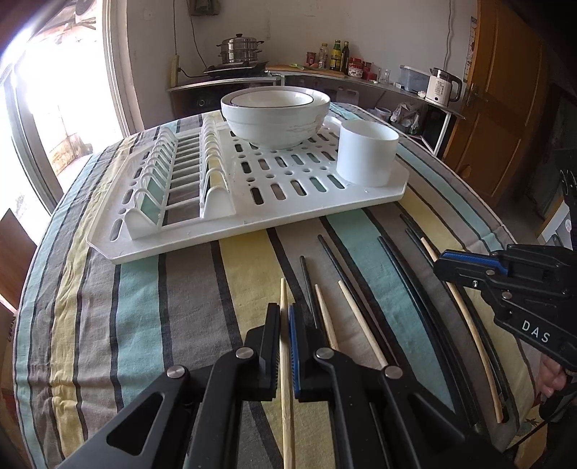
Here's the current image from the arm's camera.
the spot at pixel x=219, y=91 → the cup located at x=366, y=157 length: 142 centimetres
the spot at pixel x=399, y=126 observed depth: 123 centimetres
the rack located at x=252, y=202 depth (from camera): 21 centimetres
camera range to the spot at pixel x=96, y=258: 17 centimetres
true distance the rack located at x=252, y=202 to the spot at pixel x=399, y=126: 156 centimetres
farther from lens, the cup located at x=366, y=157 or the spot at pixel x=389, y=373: The cup located at x=366, y=157
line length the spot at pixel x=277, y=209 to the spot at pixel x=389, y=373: 17 centimetres
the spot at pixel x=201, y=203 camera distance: 21 centimetres
